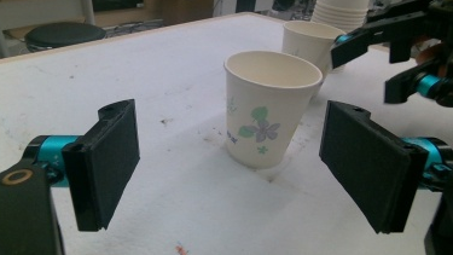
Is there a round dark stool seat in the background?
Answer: Yes, at the upper left.
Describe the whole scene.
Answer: A gripper with two black fingers and blue-green parts is positioned around a pale cup with a floral print on a white, slightly marked tabletop. Behind that cup are another cup and a stack of cups, with part of another dark mechanical gripper or arm at the upper right. A round dark stool seat and some furniture are visible beyond the table.
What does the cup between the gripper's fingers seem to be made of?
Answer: Paper
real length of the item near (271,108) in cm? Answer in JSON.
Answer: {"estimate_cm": 9.8}
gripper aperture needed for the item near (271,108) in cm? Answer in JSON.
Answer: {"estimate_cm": 6.2}
